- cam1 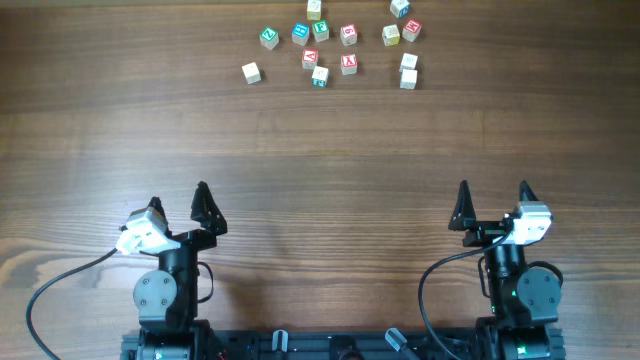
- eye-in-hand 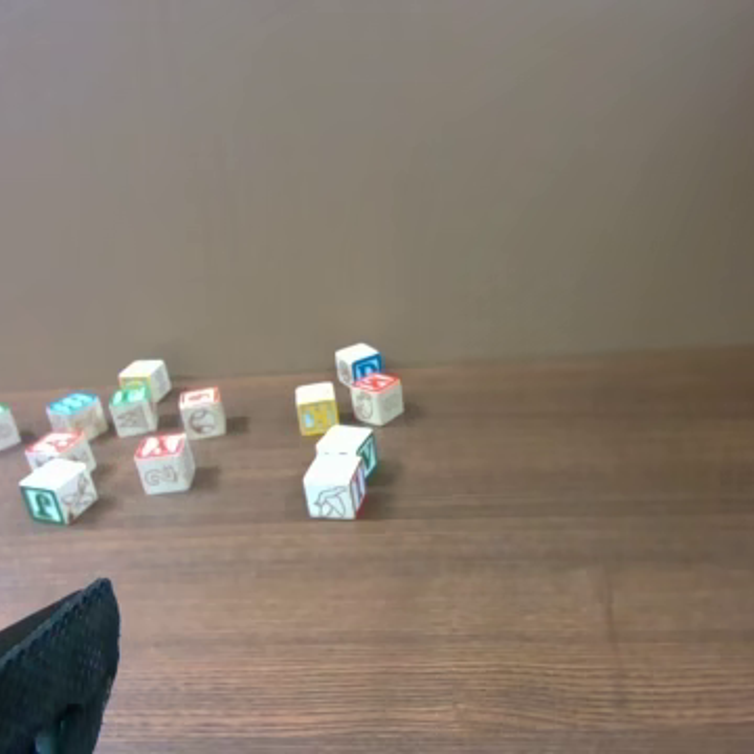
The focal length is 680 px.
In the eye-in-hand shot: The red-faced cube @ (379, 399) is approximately 4.1 cm in width.
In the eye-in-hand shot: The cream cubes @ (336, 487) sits 41.9 cm from the camera.
